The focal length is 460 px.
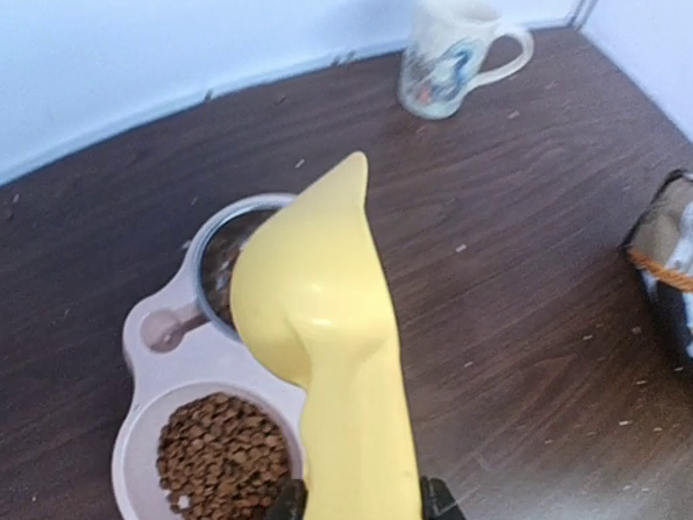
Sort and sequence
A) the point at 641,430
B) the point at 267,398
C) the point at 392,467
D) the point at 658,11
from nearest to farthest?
the point at 392,467
the point at 267,398
the point at 641,430
the point at 658,11

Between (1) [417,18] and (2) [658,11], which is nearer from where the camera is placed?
(1) [417,18]

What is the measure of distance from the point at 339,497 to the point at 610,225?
503 mm

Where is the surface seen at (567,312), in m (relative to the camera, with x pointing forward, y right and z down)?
(0.404, 0.212, 0.050)

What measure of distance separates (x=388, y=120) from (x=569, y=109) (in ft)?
0.89

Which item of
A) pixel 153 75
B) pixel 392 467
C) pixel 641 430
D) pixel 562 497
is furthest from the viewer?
pixel 153 75

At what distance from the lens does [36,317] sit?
347 mm

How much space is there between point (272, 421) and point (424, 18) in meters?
0.39

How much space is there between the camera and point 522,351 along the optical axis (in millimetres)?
380

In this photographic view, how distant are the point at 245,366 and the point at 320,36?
42.1 centimetres

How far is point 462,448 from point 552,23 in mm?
724

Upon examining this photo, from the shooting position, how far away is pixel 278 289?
10.9cm

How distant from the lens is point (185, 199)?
0.42m

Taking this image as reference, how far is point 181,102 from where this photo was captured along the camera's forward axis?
1.608ft

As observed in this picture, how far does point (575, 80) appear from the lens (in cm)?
59.9

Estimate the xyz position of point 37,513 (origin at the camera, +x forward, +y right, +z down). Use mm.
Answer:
(268, -246, 199)

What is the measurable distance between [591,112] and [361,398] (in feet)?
2.08

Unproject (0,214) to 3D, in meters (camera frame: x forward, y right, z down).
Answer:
(0.394, -0.370, -0.049)

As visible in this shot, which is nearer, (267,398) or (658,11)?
(267,398)

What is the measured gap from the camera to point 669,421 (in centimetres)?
35.6

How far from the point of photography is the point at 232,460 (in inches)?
11.37

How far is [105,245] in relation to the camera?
0.39m
